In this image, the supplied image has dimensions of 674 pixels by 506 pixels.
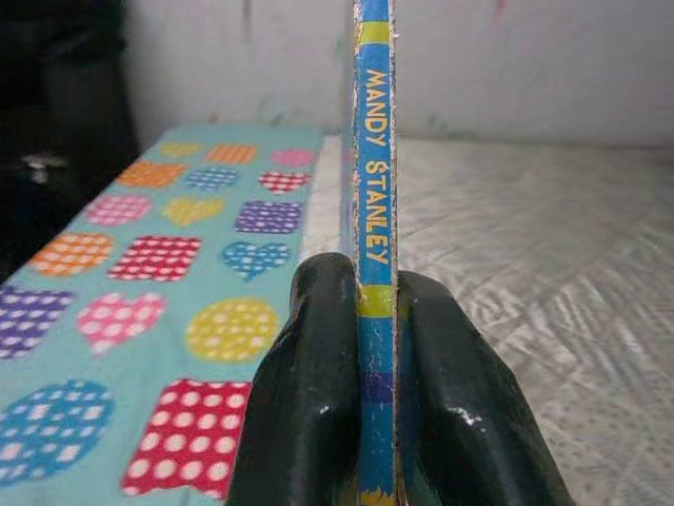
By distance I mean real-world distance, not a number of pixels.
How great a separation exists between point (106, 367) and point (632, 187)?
1232mm

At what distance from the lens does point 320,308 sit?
0.073m

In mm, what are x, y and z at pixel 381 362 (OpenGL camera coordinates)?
(7, -18, -70)

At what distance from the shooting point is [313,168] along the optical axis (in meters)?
1.118

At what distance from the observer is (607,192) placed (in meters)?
1.075

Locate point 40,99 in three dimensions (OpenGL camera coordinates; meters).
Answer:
(-0.693, 0.355, -0.989)

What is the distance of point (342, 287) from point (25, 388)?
1.994 feet

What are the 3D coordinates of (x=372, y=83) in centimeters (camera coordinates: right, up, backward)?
(0.6, 3.3, -8.3)

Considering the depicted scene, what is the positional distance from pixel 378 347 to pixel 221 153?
1.173m

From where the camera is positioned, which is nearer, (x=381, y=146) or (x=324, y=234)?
(x=381, y=146)

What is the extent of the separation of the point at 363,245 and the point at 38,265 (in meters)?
0.838

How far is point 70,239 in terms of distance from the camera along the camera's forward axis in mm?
800

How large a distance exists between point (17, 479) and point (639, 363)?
2.461 feet

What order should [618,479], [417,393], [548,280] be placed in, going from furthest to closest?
[548,280] → [618,479] → [417,393]

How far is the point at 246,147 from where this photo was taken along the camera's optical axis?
121.3cm

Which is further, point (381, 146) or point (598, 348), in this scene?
point (598, 348)

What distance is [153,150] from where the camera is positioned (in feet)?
3.778

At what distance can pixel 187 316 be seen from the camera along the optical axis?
25.12 inches

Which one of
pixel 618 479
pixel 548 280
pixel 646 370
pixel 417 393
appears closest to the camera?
pixel 417 393

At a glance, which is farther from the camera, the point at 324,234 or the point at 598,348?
the point at 324,234

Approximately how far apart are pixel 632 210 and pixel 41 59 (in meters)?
1.360

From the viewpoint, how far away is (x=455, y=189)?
1.054m

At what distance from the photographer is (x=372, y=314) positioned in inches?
2.87
